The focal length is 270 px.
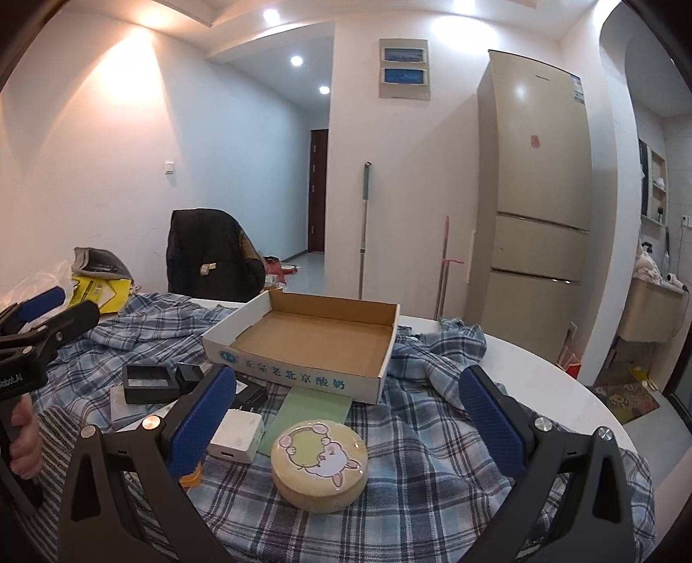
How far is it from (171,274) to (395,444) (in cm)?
162.9

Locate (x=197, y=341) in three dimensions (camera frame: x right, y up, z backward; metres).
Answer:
(-0.236, -0.083, -0.373)

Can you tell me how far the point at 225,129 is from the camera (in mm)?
2130

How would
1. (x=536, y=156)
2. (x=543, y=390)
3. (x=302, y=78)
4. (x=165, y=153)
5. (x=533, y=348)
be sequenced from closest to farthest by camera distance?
(x=543, y=390)
(x=536, y=156)
(x=533, y=348)
(x=165, y=153)
(x=302, y=78)

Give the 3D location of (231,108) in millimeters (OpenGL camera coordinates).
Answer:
(-1181, 1877, -2116)

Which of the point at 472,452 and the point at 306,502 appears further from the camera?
the point at 472,452

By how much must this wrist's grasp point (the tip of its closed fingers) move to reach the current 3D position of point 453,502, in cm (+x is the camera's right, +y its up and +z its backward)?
(8.6, -13.6, -2.1)

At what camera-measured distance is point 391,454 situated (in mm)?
202

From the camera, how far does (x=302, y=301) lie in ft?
1.525

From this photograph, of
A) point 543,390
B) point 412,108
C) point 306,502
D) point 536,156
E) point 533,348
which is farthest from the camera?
point 412,108

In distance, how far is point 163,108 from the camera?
1.340 metres

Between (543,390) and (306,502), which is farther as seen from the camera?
(543,390)

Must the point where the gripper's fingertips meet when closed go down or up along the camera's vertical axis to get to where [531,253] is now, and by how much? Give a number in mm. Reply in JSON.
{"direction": "up", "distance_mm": 194}

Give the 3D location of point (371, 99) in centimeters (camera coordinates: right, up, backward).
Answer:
(17.0, 120.6, -137.7)

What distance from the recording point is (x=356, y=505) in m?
0.160

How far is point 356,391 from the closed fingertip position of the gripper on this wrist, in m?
0.155

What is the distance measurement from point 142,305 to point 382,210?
1.408 m

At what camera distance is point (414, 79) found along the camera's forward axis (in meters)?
1.250

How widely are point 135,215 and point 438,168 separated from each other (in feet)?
6.799

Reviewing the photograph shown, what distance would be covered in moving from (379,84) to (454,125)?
0.544 metres

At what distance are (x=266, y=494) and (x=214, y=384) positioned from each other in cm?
15.3

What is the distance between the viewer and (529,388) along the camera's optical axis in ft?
0.954

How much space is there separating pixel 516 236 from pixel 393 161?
2.867 feet

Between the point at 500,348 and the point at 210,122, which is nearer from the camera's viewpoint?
the point at 500,348

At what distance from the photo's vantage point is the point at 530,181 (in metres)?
0.874

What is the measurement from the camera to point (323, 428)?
0.601ft

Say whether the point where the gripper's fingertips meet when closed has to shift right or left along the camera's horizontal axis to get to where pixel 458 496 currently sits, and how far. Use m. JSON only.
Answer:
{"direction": "right", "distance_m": 0.091}
